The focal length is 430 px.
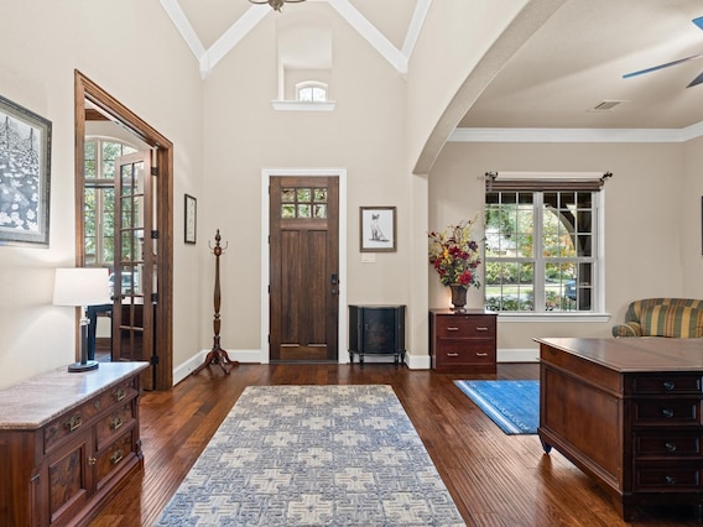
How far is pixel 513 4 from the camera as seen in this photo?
7.04 ft

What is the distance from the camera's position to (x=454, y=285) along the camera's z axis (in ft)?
16.9

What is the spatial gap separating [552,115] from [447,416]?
3.75m

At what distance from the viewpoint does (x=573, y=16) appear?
3.11 m

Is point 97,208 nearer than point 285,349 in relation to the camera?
No

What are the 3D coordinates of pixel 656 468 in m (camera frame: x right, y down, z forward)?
(1.46, 0.98, 2.11)

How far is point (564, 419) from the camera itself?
8.57 feet

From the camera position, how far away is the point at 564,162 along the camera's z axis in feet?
18.8

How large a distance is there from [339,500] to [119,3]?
3725 millimetres

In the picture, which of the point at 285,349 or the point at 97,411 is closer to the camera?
the point at 97,411

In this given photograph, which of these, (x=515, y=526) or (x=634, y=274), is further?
(x=634, y=274)

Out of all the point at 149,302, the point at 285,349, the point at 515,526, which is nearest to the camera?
the point at 515,526

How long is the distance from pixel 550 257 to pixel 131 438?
527cm

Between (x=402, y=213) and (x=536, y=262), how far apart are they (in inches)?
77.0

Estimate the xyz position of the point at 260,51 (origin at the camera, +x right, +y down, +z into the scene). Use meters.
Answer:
(-1.14, -2.66, 5.36)

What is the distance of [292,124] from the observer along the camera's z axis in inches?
213

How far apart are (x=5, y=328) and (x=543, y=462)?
123 inches

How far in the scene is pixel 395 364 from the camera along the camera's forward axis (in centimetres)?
531

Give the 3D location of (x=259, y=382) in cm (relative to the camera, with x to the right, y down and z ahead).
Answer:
(-97, 125, 448)

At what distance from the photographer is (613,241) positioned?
18.8ft

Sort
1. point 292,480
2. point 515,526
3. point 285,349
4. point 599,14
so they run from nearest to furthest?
point 515,526 < point 292,480 < point 599,14 < point 285,349

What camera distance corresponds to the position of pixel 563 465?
8.91 ft

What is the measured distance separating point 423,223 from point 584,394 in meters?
3.02
